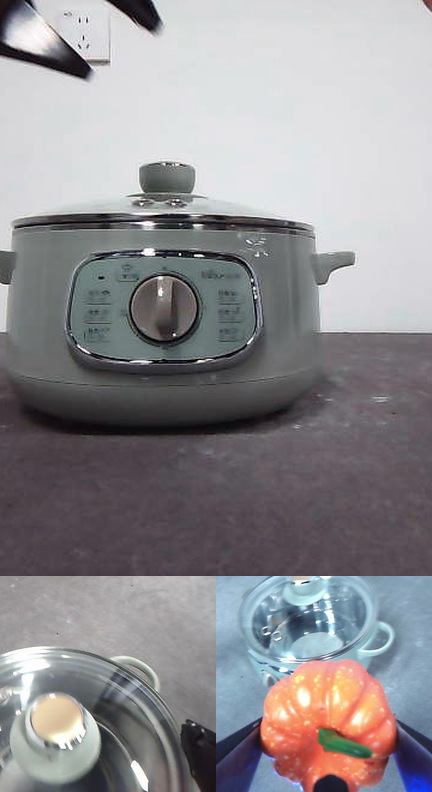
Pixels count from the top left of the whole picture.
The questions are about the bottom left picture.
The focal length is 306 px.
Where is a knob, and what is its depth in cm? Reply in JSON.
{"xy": [54, 736], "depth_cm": 22.2}
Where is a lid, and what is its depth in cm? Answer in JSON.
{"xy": [129, 709], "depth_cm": 33.6}
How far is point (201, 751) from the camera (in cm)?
11.5
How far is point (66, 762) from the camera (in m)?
0.238
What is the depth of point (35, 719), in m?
0.229
